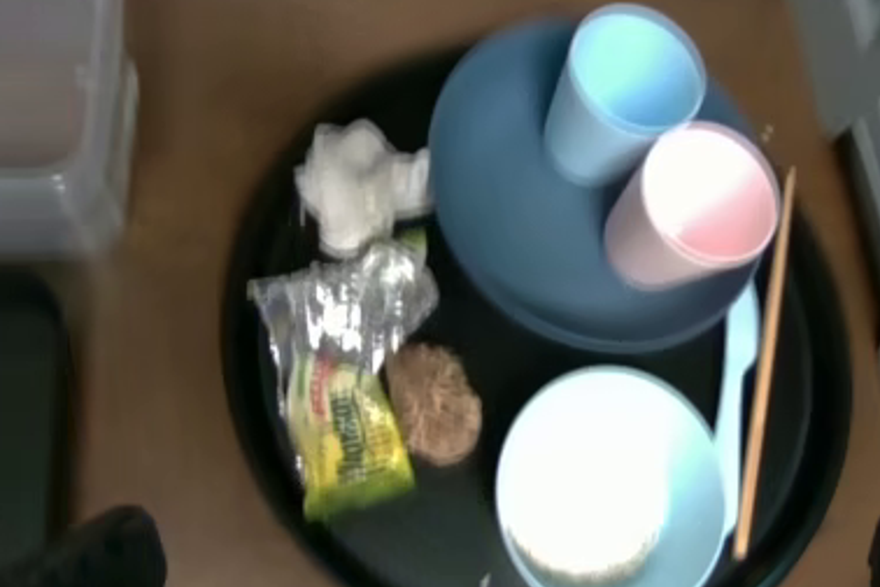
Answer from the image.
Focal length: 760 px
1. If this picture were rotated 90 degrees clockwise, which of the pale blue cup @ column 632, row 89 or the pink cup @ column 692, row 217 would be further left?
the pink cup
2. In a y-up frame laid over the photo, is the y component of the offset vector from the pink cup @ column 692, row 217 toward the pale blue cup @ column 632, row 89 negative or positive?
positive
